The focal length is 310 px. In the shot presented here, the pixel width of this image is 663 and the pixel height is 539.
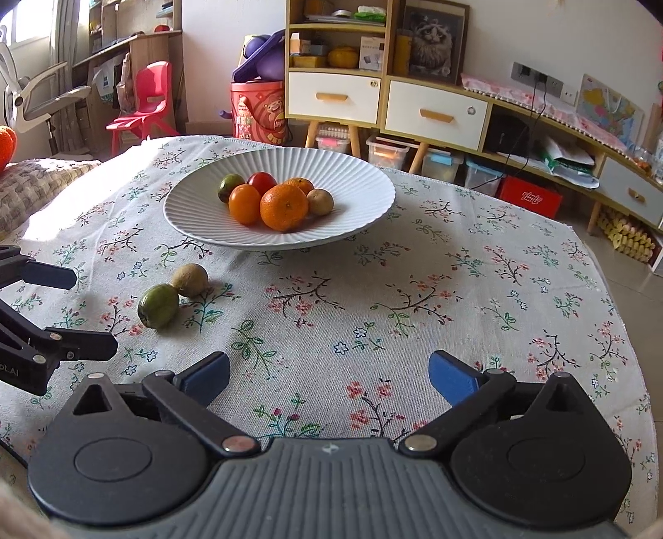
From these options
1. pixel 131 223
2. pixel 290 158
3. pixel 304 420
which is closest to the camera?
pixel 304 420

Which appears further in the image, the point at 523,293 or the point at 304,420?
the point at 523,293

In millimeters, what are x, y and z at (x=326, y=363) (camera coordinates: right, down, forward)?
(-2, 49, 181)

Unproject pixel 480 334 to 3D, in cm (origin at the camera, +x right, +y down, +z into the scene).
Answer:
(11.0, 3.8, 20.4)

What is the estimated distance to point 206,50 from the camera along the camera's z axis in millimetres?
1193

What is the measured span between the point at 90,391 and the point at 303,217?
0.706 feet

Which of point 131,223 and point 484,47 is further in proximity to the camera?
point 484,47

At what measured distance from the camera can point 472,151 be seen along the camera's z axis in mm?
974

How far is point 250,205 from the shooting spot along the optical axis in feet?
0.837

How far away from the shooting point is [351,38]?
0.958 metres

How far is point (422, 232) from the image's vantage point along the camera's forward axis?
298mm

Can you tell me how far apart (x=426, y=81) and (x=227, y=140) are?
2.635 ft

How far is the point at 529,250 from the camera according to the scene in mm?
295

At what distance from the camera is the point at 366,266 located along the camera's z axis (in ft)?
0.823

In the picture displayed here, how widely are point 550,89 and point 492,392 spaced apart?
1.461 meters

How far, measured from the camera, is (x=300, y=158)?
0.335 metres

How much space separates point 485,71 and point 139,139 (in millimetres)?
1719

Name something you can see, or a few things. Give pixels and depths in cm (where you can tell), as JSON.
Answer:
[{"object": "white ribbed plate", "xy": [356, 187], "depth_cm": 29.4}, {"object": "woven cushion", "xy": [37, 187]}, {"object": "green fruit", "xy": [158, 306], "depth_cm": 18.2}, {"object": "small tan fruit", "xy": [189, 280], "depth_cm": 20.1}]
